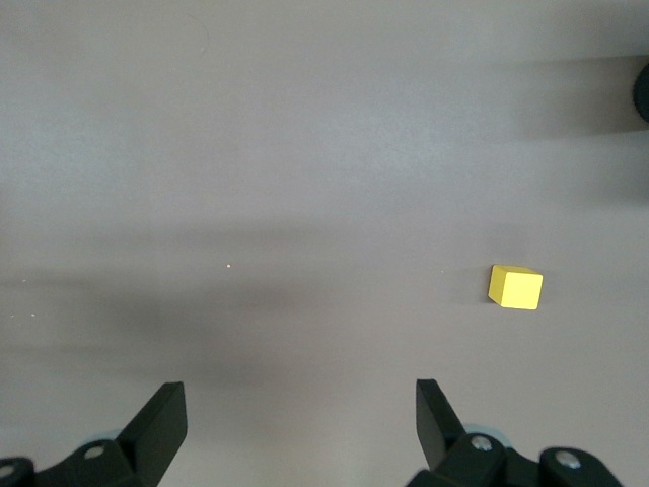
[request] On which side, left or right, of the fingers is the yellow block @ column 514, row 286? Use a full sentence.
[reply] To center on the yellow block @ column 514, row 286, the arm must translate right.
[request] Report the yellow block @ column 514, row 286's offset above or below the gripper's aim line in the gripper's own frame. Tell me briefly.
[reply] It's 3.8 centimeters down in the gripper's frame.
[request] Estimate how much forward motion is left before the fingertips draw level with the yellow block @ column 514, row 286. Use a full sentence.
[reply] Moving straight along its axis, the tool tip reaches the level of the yellow block @ column 514, row 286 after 35.6 centimeters.
